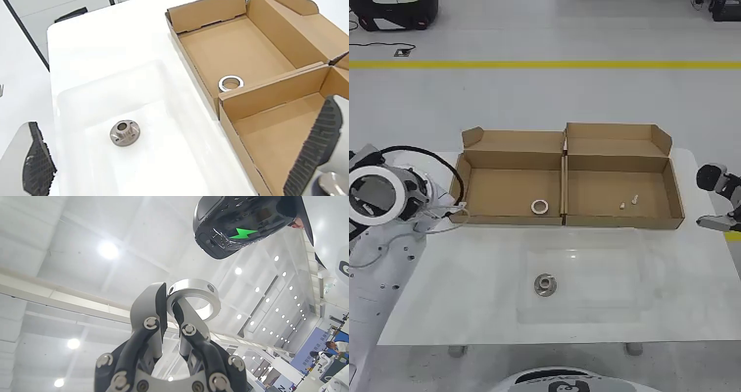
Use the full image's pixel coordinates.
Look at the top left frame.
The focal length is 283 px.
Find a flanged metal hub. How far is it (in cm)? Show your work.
Location: (125, 133)
Endpoints: (110, 138), (139, 128)
Size in the image = sqrt((139 - 110)^2 + (138 - 128)^2) = 31 px
Real size ≈ 5.4 cm
Distance = focal length * real size / size in the image = 283 * 5.4 / 31 = 49.3 cm
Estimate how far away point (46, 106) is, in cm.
154.2
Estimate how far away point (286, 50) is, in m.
0.611
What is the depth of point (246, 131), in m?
0.503
